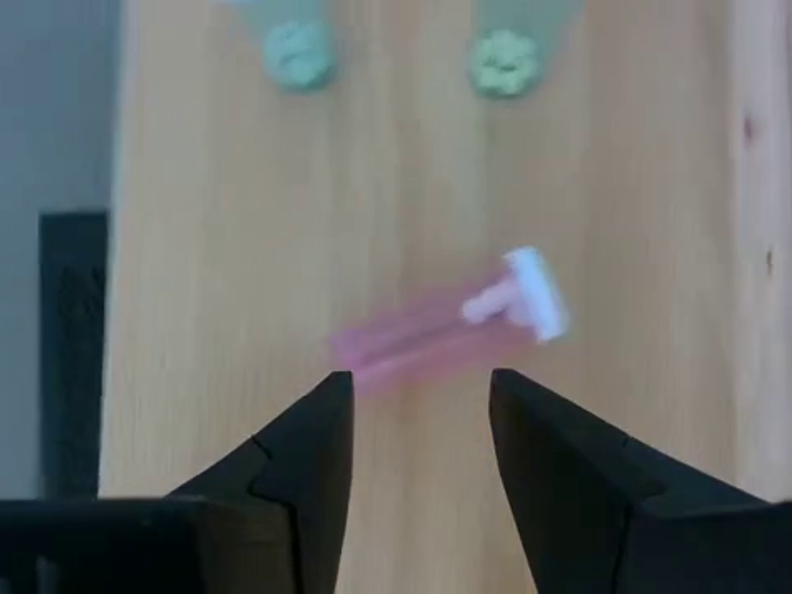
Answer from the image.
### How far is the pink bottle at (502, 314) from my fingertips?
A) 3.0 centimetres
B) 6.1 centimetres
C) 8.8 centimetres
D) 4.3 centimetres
B) 6.1 centimetres

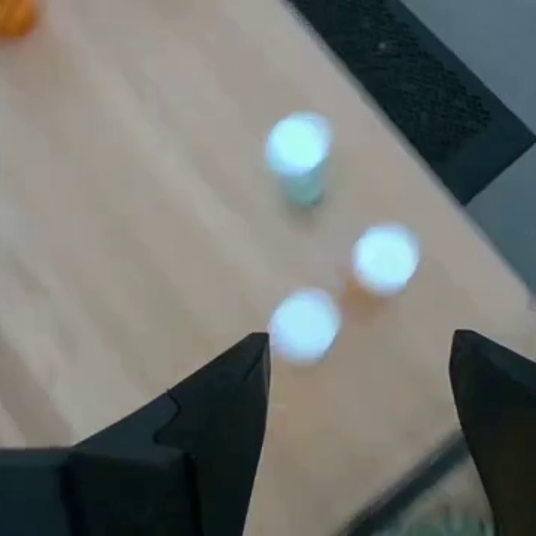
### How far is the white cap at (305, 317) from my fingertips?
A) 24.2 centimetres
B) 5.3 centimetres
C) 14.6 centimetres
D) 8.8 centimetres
D) 8.8 centimetres

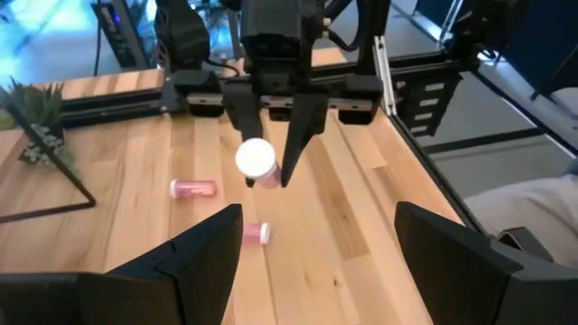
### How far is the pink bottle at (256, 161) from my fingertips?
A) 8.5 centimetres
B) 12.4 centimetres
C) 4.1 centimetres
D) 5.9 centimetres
A) 8.5 centimetres

